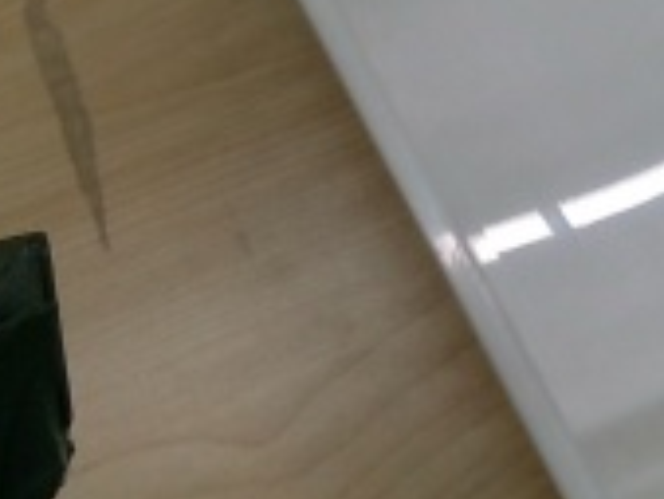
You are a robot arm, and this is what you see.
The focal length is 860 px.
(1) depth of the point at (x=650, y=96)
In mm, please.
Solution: Depth: 224 mm.
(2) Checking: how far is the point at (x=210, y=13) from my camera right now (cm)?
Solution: Looks like 25.5 cm.
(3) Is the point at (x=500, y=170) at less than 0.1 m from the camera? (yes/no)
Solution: No
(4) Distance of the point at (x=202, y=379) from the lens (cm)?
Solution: Somewhere near 22.5 cm.
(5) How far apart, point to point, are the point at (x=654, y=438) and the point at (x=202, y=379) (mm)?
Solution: Somewhere around 115 mm.
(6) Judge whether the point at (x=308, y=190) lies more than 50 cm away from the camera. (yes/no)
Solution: No
